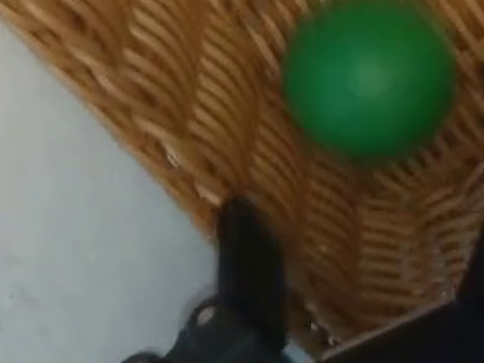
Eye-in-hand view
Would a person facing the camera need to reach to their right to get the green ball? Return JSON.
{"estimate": "no"}
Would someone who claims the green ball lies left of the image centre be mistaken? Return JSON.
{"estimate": "yes"}
